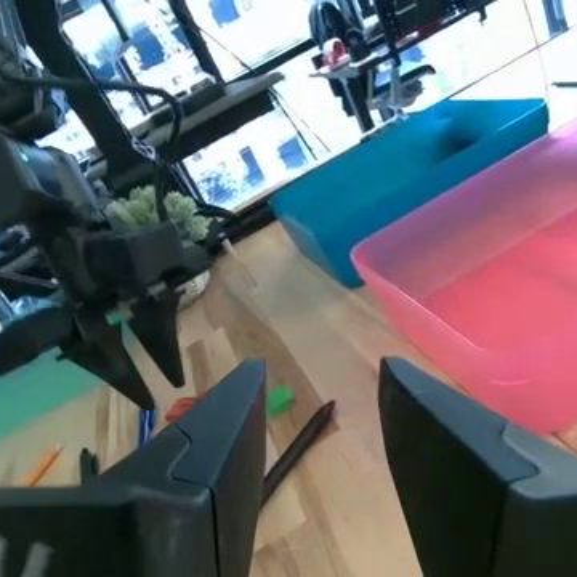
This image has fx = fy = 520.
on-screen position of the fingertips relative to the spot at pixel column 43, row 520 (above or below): Above
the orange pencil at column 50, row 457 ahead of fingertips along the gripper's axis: 28.9 centimeters
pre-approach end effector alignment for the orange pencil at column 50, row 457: Left 21.9 centimeters and down 25.1 centimeters
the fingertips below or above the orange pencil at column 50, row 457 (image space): Above
